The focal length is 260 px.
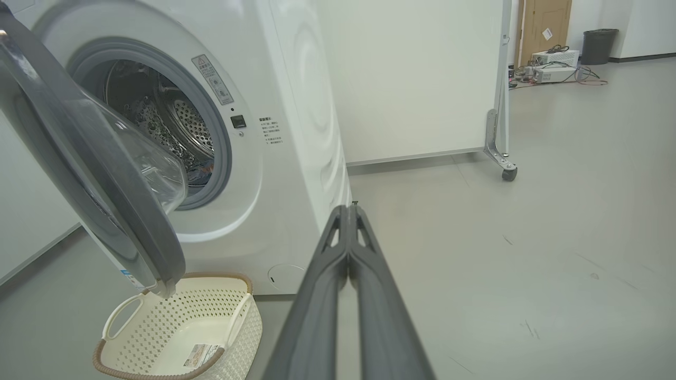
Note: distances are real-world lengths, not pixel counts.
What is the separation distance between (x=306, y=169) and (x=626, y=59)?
3186mm

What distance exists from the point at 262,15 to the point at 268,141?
178mm

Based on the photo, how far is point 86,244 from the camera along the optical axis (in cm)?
113.1

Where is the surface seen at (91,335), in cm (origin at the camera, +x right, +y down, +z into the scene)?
(-69.8, 35.4, 71.1)

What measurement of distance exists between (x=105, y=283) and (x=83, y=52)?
0.81 metres

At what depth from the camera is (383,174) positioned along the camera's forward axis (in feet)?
3.94

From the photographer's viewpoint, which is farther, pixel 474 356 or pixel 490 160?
pixel 490 160

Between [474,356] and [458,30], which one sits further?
[458,30]

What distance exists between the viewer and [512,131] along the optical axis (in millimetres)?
1357

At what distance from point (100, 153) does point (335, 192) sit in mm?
530

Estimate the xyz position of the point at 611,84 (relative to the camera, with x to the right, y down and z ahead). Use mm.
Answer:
(1917, -891, 1731)

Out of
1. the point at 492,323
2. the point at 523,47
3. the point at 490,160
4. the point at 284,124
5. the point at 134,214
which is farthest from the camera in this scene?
the point at 523,47

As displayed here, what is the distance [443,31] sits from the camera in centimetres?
85.9

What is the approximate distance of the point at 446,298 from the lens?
61.8 cm

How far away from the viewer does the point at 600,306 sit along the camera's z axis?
1.741ft

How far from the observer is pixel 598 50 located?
201.1cm

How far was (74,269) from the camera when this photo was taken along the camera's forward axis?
0.99 m

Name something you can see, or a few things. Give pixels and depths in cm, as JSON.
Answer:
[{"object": "white wheeled partition", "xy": [422, 79], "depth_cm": 94.6}, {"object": "dark bin", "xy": [600, 45], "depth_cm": 198.5}, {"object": "caster", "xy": [509, 173], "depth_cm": 96.1}, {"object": "steel drum", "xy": [158, 121], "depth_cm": 67.9}]
